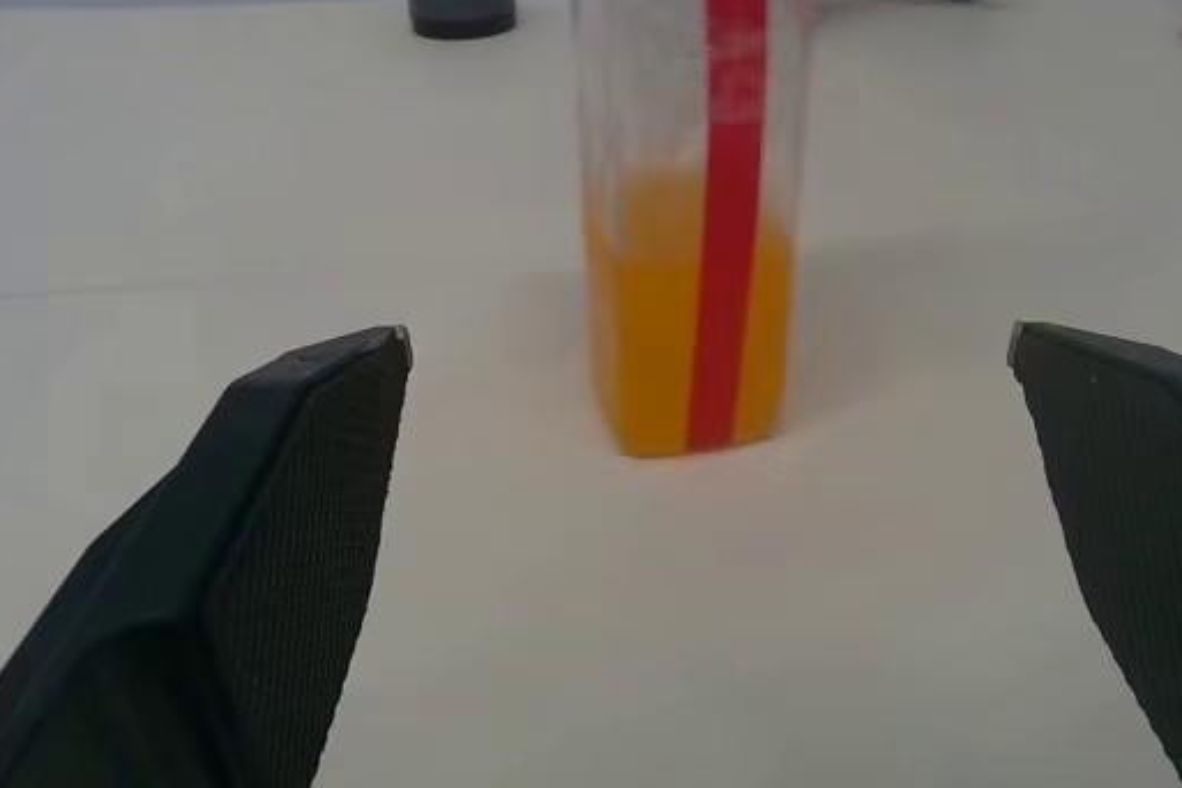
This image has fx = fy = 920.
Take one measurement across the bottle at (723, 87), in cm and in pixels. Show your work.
Real span ≈ 4.9 cm
Opposite edges: (579, 87), (805, 87)
Apparent span = 805 - 579 = 226 px
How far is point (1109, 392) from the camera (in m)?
0.085
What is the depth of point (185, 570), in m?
0.060
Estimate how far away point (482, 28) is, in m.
0.536
